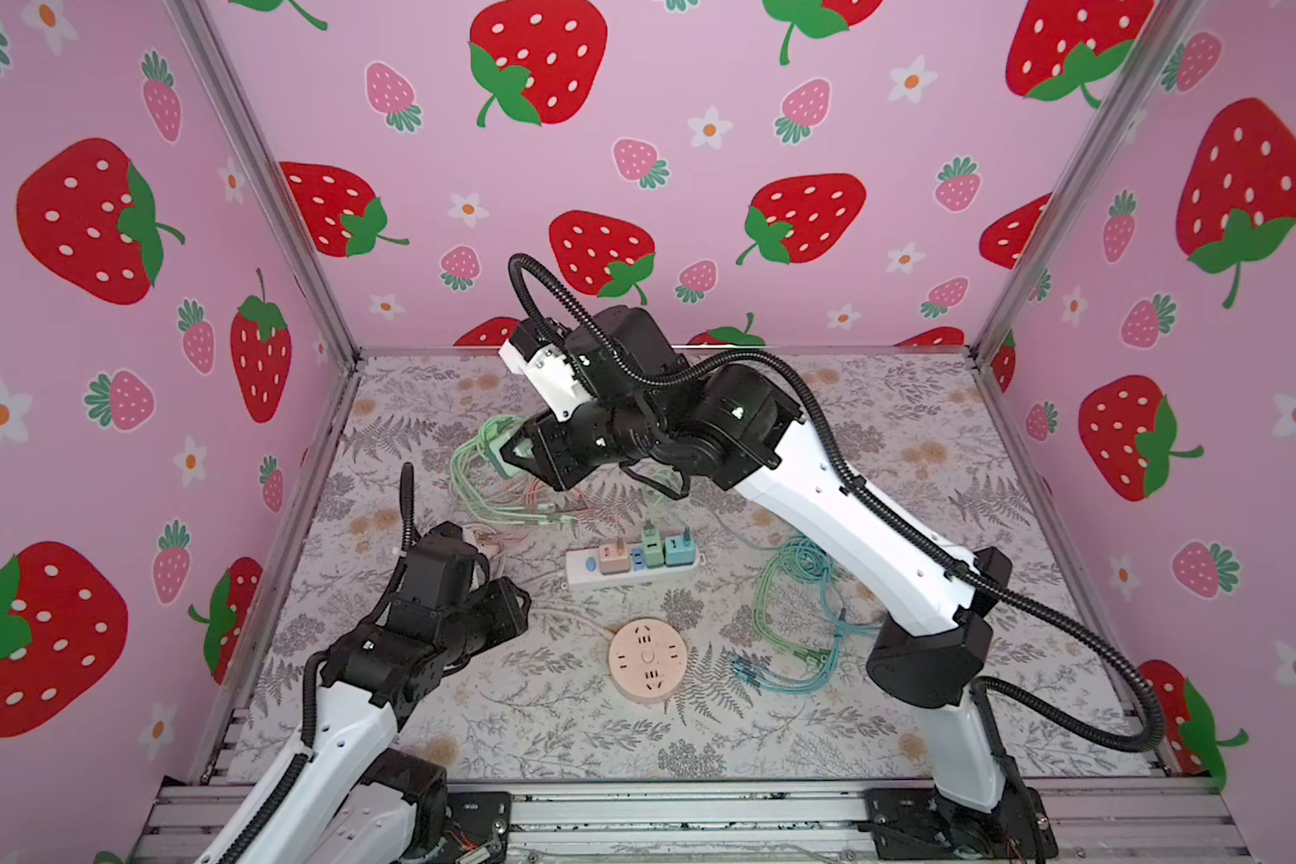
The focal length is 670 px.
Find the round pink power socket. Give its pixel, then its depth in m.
(647, 658), 0.856 m
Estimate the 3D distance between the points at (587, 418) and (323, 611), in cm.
59.9
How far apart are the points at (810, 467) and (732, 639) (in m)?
0.499
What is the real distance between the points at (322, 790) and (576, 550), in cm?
52.7
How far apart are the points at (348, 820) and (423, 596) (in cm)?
20.7
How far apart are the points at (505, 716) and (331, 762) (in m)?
0.373
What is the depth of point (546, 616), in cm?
92.0
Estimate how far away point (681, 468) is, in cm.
49.3
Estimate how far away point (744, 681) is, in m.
0.860
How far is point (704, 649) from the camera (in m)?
0.893
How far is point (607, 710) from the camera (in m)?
0.843
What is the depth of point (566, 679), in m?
0.867
